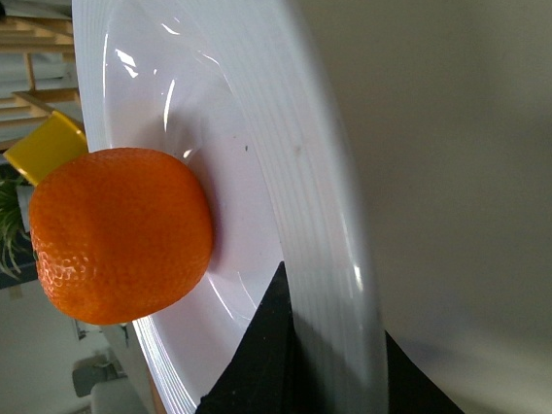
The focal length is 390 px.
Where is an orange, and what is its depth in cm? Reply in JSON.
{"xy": [120, 222], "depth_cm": 13.0}
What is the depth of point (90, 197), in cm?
12.9
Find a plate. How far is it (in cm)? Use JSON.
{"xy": [198, 64], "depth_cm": 13.3}
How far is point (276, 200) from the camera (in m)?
0.069
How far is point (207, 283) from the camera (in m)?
0.178
